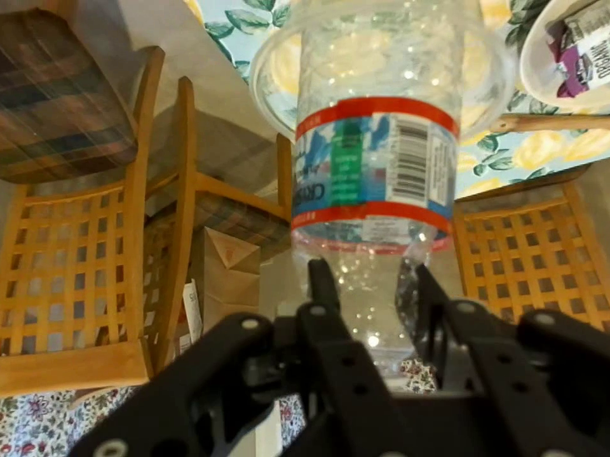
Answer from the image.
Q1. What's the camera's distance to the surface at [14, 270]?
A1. 1077 millimetres

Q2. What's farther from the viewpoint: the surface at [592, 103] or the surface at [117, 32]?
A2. the surface at [117, 32]

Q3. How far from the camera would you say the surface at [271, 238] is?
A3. 1500 millimetres

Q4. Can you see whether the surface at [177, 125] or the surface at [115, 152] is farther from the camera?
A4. the surface at [177, 125]

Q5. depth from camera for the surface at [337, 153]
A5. 153 millimetres

